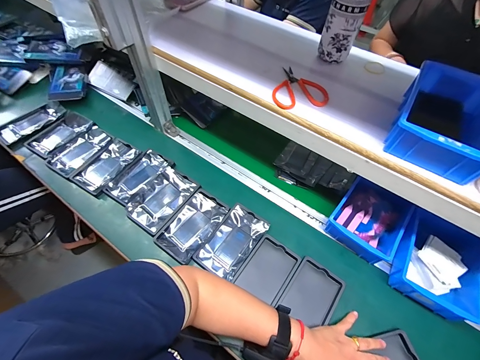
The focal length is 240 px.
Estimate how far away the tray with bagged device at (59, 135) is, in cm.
65.5
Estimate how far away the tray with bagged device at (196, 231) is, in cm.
52.5
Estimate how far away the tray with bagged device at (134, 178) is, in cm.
59.3
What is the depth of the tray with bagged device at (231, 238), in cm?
51.3
